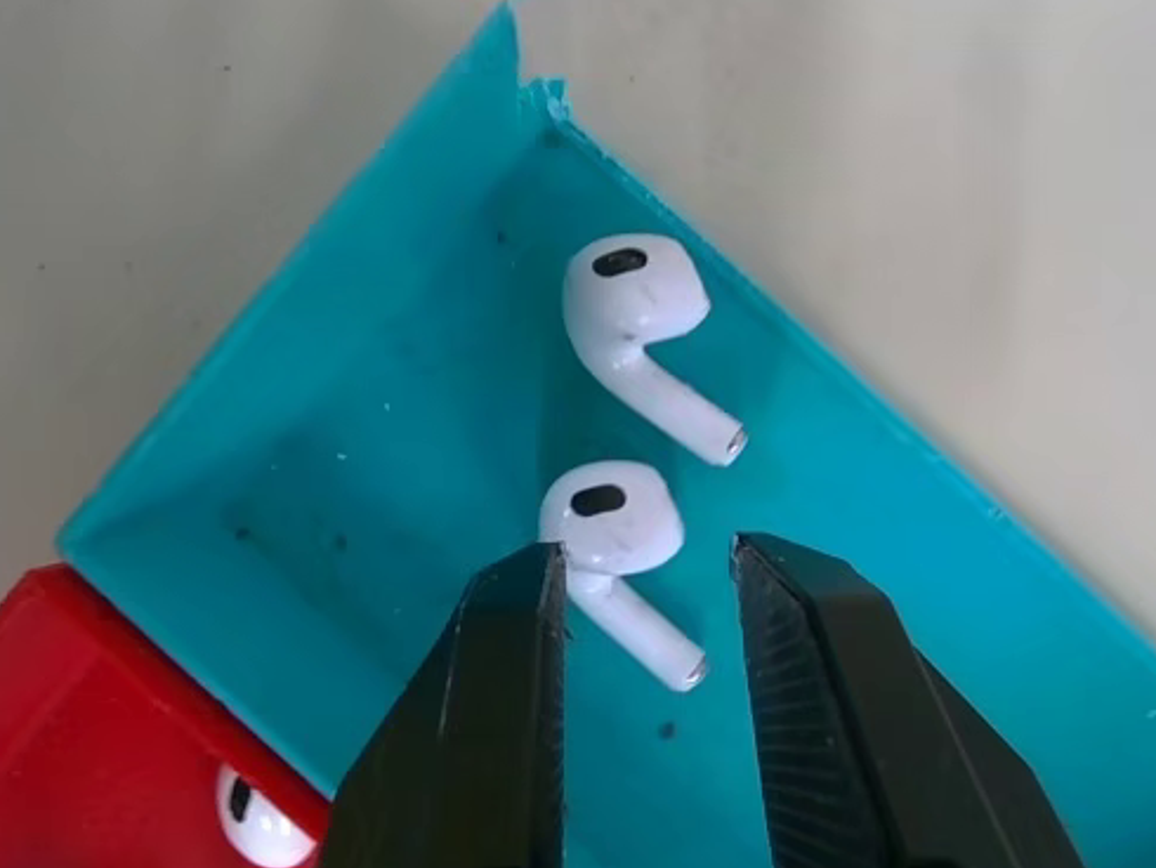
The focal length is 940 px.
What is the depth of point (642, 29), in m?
0.131
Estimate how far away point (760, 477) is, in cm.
12.8
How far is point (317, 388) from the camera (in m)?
0.126
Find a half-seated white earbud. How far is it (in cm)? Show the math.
Location: (614, 517)
Edge pixels: (582, 467), (688, 689)
Size in pixels = √((688 − 582)² + (689 − 467)²) = 246 px
Real size ≈ 3.2 cm
Depth = focal length × real size ÷ size in pixels = 940 × 3.2 ÷ 246 = 12.2 cm
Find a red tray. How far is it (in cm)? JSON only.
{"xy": [36, 800], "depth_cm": 12.9}
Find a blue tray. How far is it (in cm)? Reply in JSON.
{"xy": [366, 442], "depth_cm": 12.9}
